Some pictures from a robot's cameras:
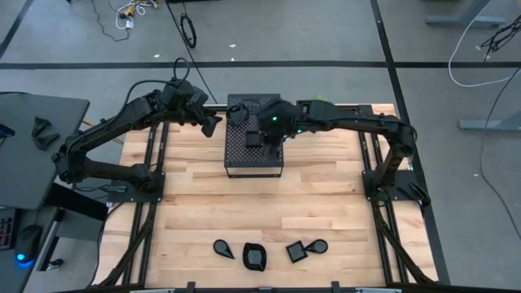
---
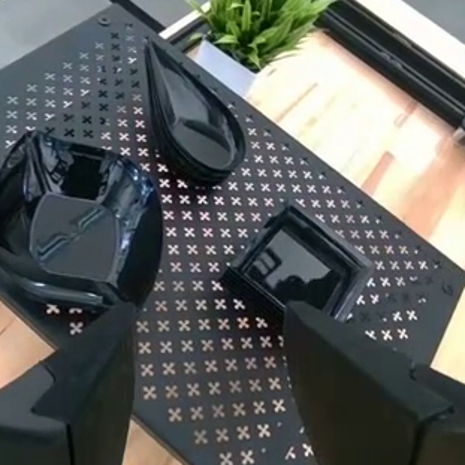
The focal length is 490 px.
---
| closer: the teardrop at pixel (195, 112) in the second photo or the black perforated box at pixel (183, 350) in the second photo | the black perforated box |
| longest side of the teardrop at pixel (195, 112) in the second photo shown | 7.2 cm |
